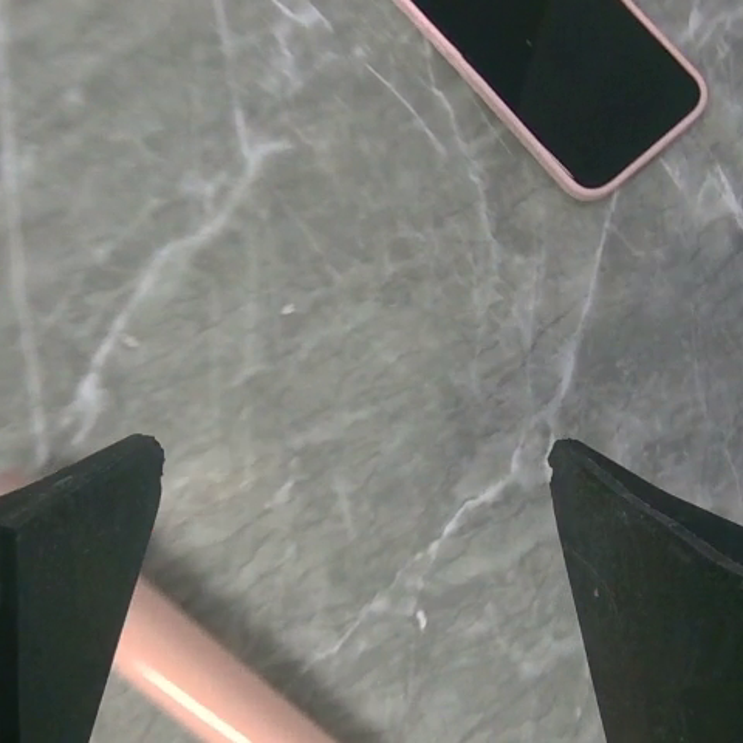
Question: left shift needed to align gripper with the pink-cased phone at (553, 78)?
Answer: no

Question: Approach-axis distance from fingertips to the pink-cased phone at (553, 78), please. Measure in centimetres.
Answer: Around 20.9 cm forward.

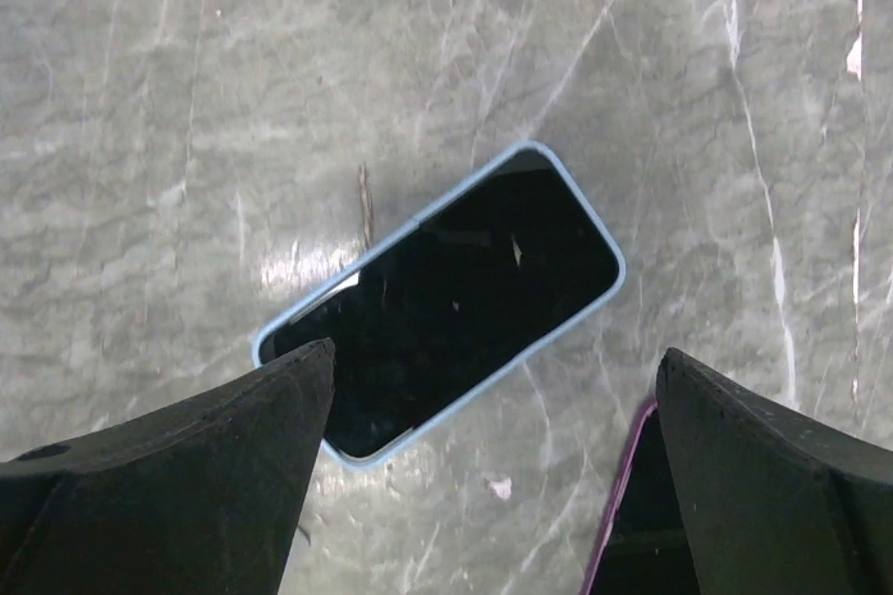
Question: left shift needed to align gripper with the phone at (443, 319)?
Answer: yes

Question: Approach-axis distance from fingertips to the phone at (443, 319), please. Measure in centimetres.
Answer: Around 5.7 cm forward.

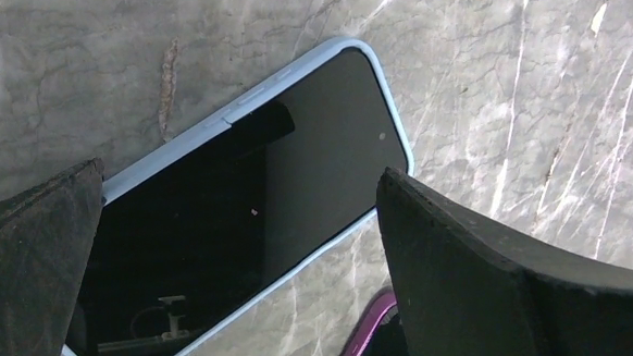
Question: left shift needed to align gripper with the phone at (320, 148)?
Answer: no

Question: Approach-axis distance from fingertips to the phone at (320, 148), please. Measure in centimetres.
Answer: Around 2.4 cm forward.

